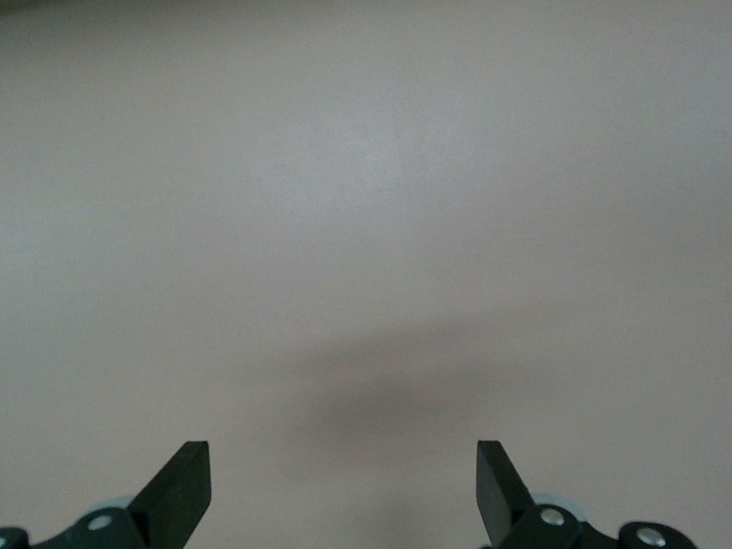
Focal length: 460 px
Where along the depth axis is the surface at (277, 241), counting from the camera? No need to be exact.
59 centimetres
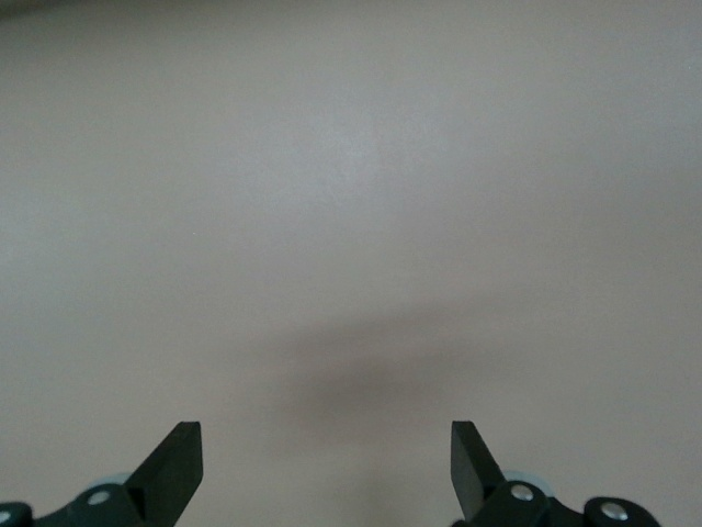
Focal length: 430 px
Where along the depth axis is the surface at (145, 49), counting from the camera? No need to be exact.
56 centimetres
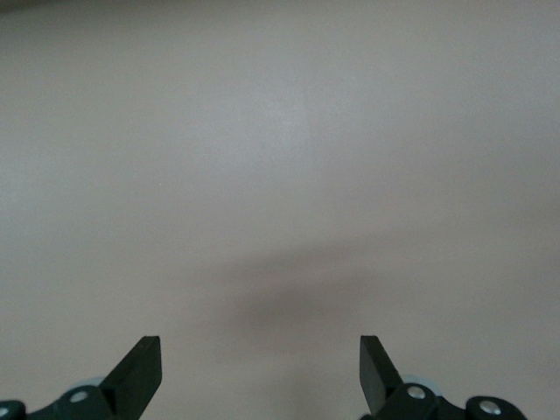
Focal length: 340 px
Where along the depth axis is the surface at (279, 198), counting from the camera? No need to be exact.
58 centimetres
